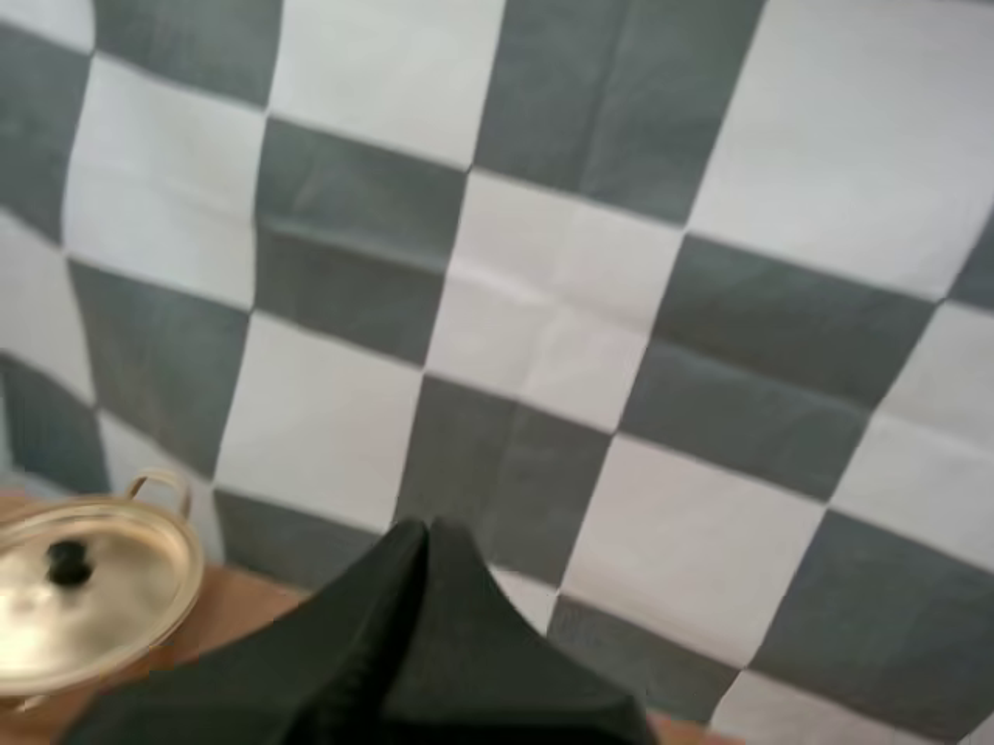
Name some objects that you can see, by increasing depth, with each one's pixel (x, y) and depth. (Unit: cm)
checkered cloth: [682, 308], 41.7 cm
gold metal pot: [90, 587], 41.8 cm

